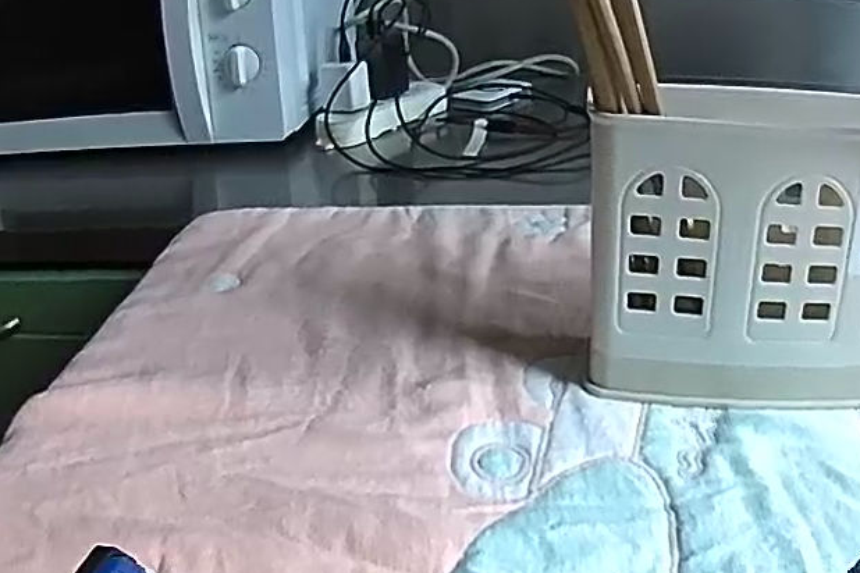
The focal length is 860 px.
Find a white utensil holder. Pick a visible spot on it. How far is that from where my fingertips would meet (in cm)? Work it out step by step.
Where the fingertips would meet: at (495, 535), depth: about 13.1 cm
White utensil holder: at (763, 245), depth: about 37.4 cm
Ahead = object depth - fingertip depth = 37.4 - 13.1 = 24.3 cm
Right of the fingertips: about 12.0 cm
Down from the fingertips: about -6.5 cm
Distance = sqrt(ahead^2 + right^2 + down^2) = sqrt(24.3^2 + 12.0^2 + (-6.5)^2) = 27.9 cm
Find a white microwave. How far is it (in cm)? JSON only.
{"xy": [176, 31], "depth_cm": 76.1}
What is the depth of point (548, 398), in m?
0.425
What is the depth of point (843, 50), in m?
1.077
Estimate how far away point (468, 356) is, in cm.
45.8
